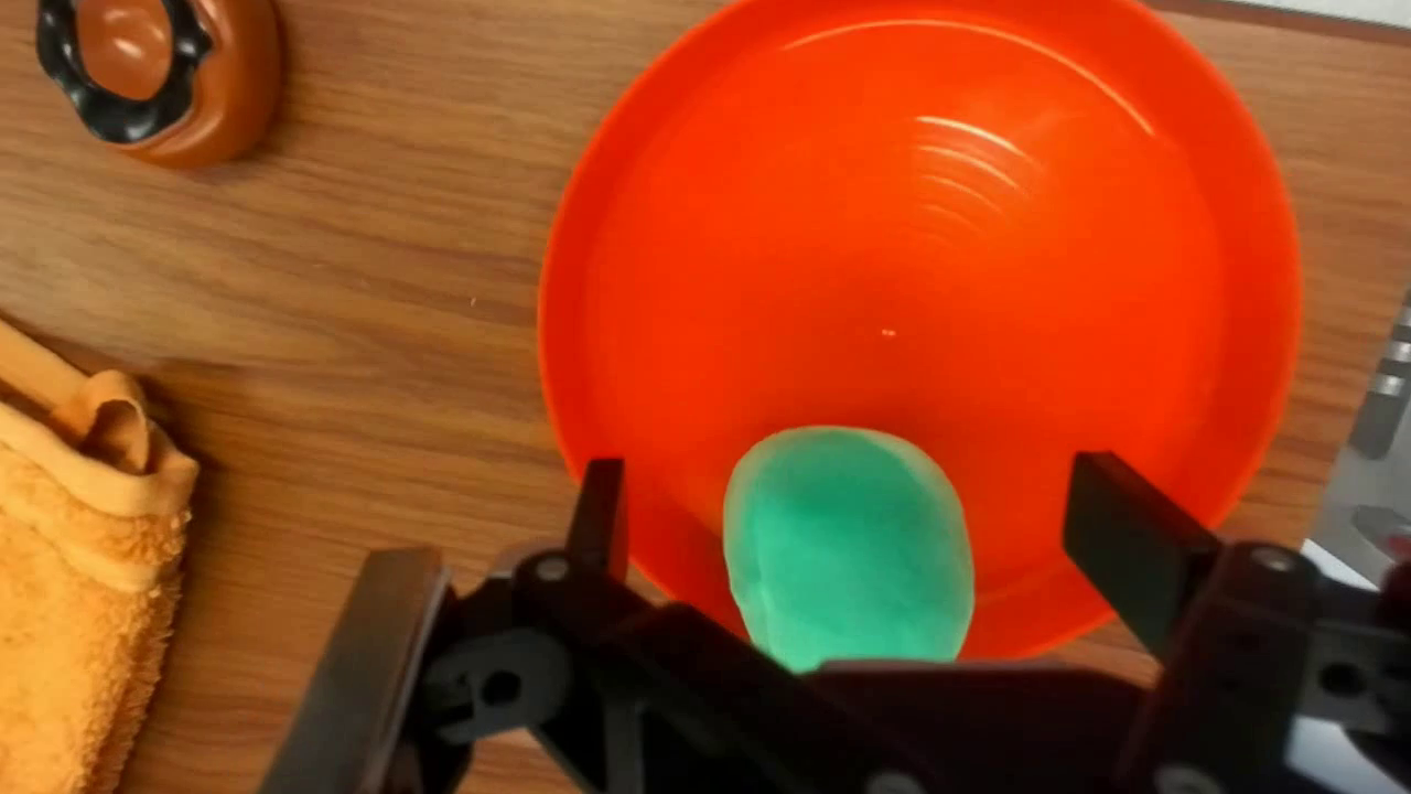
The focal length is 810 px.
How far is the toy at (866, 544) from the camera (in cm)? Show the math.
Physical size ≈ 5.7 cm
Endpoints: (725, 555), (965, 538)
Size in the image = sqrt((965 - 725)^2 + (555 - 538)^2) = 241 px
Depth = focal length * physical size / size in the image = 810 * 5.7 / 241 = 19.2 cm
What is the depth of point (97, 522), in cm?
22.8
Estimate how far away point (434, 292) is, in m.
0.236
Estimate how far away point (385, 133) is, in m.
0.228
